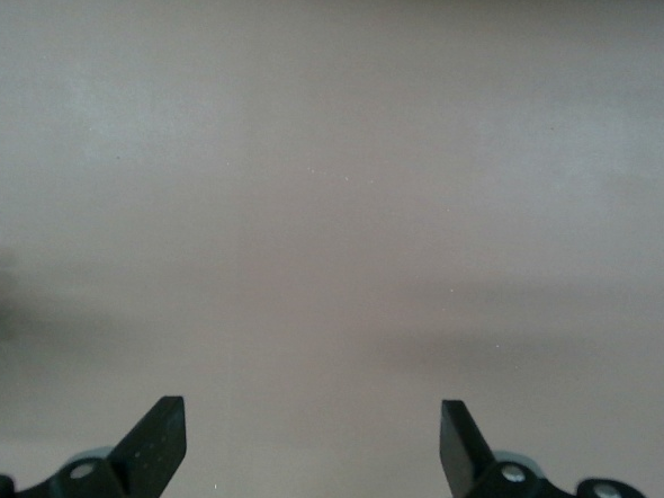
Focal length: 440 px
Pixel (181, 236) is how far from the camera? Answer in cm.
Around 54.4 cm.
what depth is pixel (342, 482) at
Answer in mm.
It's about 597 mm away.
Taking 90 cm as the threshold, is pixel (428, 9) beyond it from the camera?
no
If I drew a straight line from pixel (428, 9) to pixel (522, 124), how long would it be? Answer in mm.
approx 180 mm
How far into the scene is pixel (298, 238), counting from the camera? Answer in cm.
That's 54.8 cm.
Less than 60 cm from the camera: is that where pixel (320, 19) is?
yes
